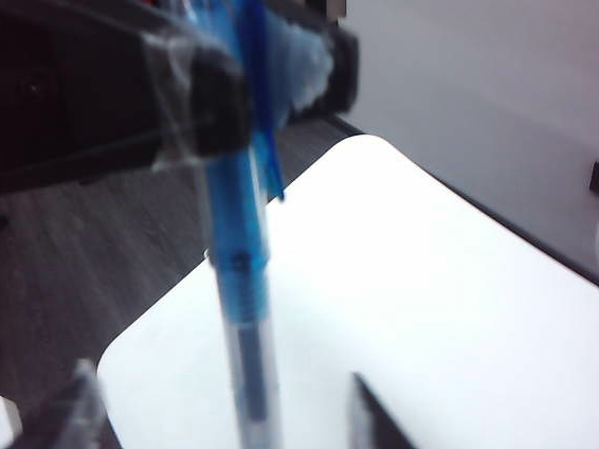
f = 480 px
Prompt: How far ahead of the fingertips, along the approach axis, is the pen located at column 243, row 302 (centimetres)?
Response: 1.2 centimetres

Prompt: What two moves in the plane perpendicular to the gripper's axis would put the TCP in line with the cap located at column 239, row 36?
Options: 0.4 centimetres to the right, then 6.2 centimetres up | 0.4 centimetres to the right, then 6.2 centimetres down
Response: 0.4 centimetres to the right, then 6.2 centimetres up

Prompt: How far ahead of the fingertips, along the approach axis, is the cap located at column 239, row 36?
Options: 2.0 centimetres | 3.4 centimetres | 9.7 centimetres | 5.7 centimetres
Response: 2.0 centimetres

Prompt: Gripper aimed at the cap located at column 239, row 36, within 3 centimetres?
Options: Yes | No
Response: No

